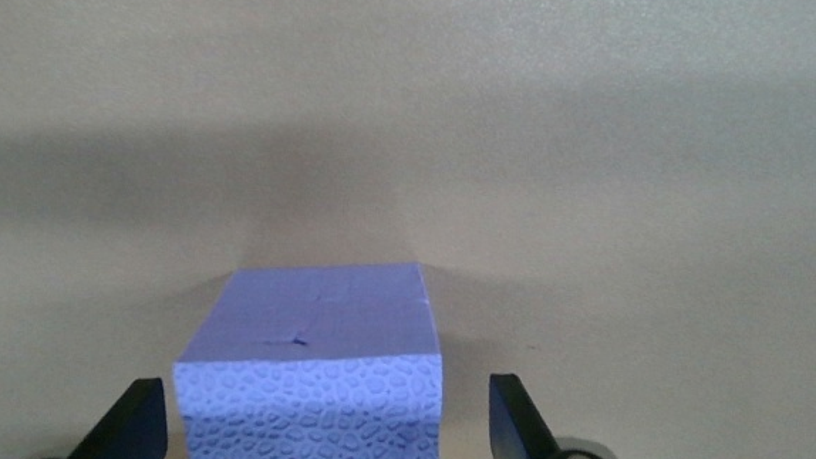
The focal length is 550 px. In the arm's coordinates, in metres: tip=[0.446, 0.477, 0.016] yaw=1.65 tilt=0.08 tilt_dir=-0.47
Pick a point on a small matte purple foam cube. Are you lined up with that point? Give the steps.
Small matte purple foam cube: pixel (309, 378)
Where the gripper would land: (328, 385)
Offset right in the picture ≈ 0.001 m
Offset up in the picture ≈ 0.027 m
Picture right, in the arm's axes = (cos(yaw), sin(yaw)) = (cos(1.65), sin(1.65)) = (-0.079, 0.997)
Picture up, in the arm's axes = (-sin(yaw), cos(yaw)) = (-0.997, -0.079)
Move = offset right × picture right + offset up × picture up = 0.001 × (-0.079, 0.997) + 0.027 × (-0.997, -0.079) = (-0.027, -0.001) m
Target = tip + move = (0.446, 0.477) + (-0.027, -0.001) = (0.419, 0.476) m
Distance to move = √((-0.027)² + (-0.001)²) = 0.027 m
Lined up (within 0.02 m)? 0.027 ≥ 0.02, so no
